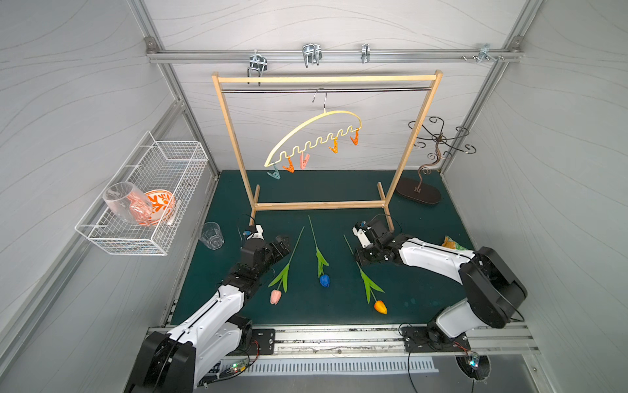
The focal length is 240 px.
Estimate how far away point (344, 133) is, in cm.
86.6
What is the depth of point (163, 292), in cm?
84.3
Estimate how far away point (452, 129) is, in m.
0.94
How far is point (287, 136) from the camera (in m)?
0.69
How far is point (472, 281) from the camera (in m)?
0.45
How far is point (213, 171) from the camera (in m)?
1.24
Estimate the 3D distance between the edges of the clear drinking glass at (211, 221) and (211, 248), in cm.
11.0
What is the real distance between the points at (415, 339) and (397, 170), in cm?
57.7
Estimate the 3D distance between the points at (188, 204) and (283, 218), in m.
0.43
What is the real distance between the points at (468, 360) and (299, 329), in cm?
53.0
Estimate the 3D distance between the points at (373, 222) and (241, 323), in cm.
46.8
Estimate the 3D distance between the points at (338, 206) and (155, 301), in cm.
76.0
